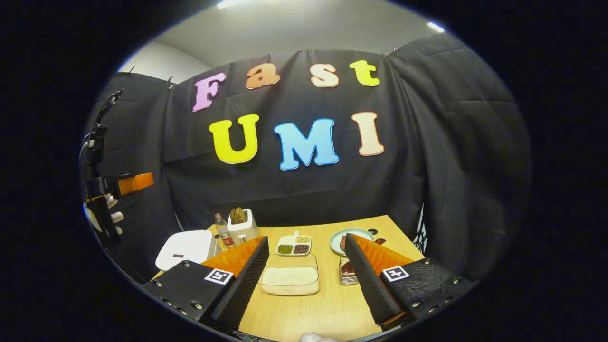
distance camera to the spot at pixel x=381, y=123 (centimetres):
84
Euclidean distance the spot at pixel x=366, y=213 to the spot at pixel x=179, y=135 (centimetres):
136
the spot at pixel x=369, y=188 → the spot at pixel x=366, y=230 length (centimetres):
31
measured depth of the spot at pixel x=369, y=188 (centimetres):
87
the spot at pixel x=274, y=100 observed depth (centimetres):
80
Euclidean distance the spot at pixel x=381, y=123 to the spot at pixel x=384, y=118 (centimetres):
5
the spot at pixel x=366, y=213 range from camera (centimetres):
90
